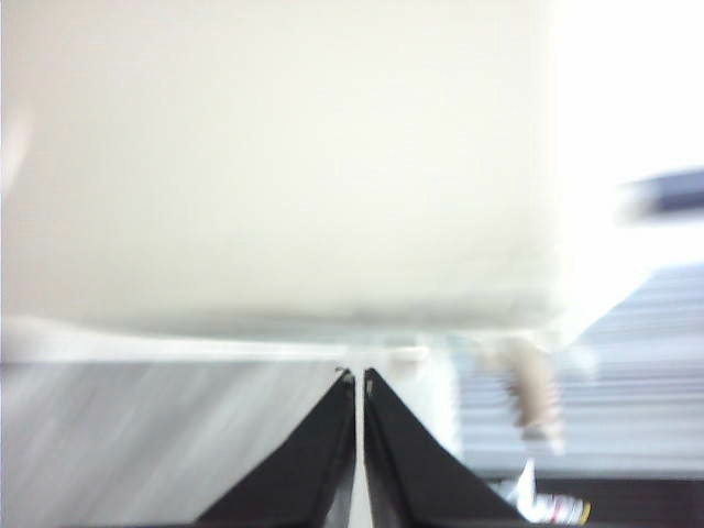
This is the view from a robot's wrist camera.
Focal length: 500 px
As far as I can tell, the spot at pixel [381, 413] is 9.5 cm from the camera.
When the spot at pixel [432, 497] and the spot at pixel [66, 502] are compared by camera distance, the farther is the spot at pixel [66, 502].
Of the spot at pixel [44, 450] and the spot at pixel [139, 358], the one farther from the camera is the spot at pixel [139, 358].
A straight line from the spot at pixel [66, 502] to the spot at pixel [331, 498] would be 18.7 cm long.
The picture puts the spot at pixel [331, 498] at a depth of 7.8 cm.
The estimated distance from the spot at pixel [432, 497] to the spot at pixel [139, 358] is 21.8 cm.
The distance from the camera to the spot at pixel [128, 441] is 24.1 cm.
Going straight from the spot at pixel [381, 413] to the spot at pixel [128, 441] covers 19.4 cm.
